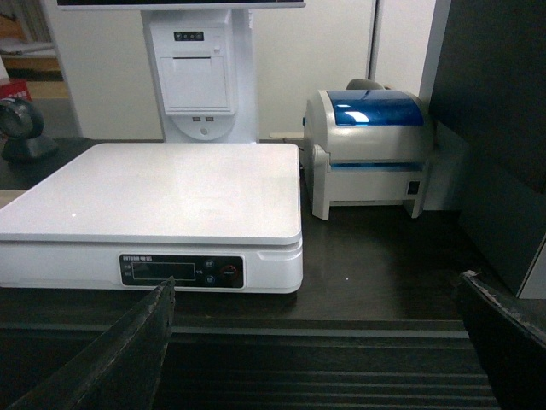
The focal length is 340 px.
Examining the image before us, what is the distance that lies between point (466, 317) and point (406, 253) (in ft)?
1.312

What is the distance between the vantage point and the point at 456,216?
1.787 ft

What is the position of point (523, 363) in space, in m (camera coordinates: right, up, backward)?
(0.051, -0.032, -0.073)

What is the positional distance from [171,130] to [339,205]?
35.1 cm

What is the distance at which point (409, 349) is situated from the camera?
0.391 metres

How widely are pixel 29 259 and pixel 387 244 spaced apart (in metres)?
0.438

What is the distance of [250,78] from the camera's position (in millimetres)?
620

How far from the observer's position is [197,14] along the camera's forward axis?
0.529 meters

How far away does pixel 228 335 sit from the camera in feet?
1.243

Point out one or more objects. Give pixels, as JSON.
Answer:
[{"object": "scale", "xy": [154, 196]}]

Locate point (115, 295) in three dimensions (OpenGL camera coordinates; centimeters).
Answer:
(-18.8, -9.6, -39.2)

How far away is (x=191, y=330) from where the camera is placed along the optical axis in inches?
14.78

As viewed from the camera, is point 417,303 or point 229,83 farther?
point 229,83

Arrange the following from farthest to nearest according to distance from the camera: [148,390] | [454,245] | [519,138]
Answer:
[454,245] → [519,138] → [148,390]

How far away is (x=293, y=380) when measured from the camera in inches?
16.26

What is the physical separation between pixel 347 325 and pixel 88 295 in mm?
296

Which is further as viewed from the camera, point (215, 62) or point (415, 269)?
point (215, 62)

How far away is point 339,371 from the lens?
40.6 cm
